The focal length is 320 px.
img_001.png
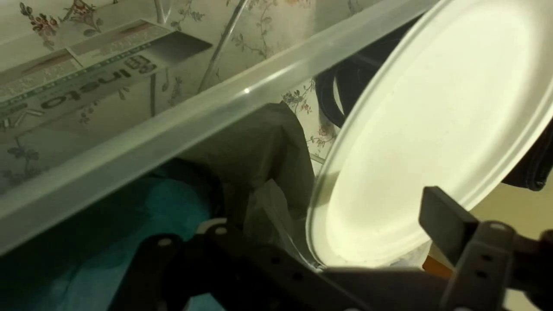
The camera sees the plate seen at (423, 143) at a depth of 23.6 cm.
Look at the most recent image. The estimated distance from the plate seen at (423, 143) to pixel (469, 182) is 11.7 cm.
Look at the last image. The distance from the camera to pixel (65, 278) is 14.1 cm.
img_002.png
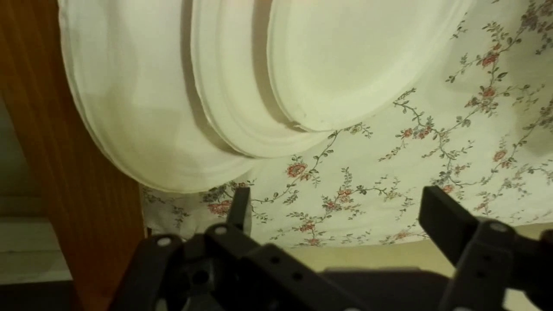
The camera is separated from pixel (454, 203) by 13.6 cm.
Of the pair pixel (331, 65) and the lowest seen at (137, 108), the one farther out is pixel (331, 65).
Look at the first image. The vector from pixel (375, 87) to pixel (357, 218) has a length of 13.4 cm.
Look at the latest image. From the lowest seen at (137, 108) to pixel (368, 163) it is 32.3 cm.
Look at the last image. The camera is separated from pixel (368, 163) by 43.9 cm.
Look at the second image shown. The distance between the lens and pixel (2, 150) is 32.1 cm.
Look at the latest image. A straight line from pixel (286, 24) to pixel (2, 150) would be 31.1 cm long.
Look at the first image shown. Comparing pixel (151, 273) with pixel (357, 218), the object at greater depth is pixel (357, 218).
